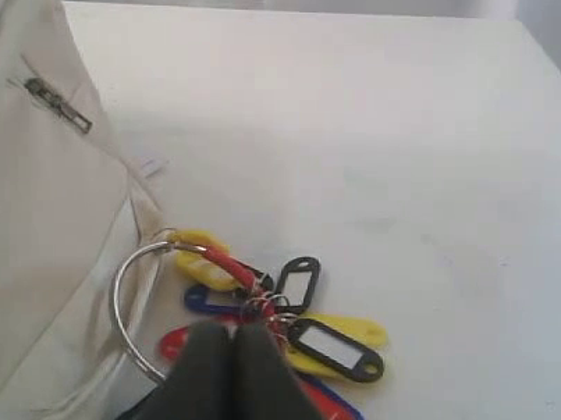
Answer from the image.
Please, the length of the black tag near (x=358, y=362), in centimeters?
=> 4.8cm
